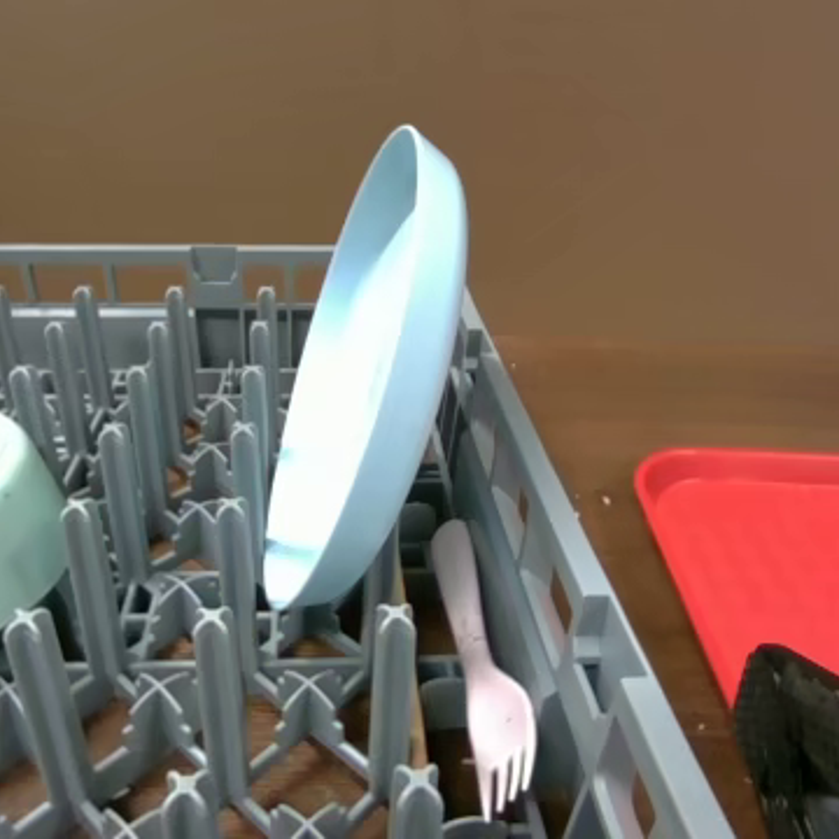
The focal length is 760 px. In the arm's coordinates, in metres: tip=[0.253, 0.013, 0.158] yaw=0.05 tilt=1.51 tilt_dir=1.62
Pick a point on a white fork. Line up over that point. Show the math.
White fork: pixel (499, 711)
Going straight down, the gripper lands: below the image
Offset right in the image ≈ 0.049 m
Offset up in the image ≈ 0.103 m
Image right, in the arm's axes = (cos(yaw), sin(yaw)) = (cos(0.05), sin(0.05)) = (0.999, 0.050)
Image up, in the arm's axes = (-sin(yaw), cos(yaw)) = (-0.050, 0.999)
Move = offset right · image right + offset up · image up = 0.049 · (0.999, 0.050) + 0.103 · (-0.050, 0.999) = (0.044, 0.105) m
Goal = tip + move = (0.253, 0.013) + (0.044, 0.105) = (0.297, 0.118) m
Length of the move = √(0.044² + 0.105²) = 0.114 m
Lined up already (within 0.02 m)? 0.114 ≥ 0.02, so no
